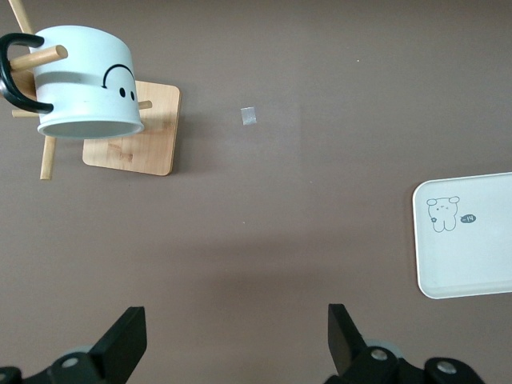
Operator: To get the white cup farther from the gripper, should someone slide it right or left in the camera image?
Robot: Left.
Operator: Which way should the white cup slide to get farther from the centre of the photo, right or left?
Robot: Left.
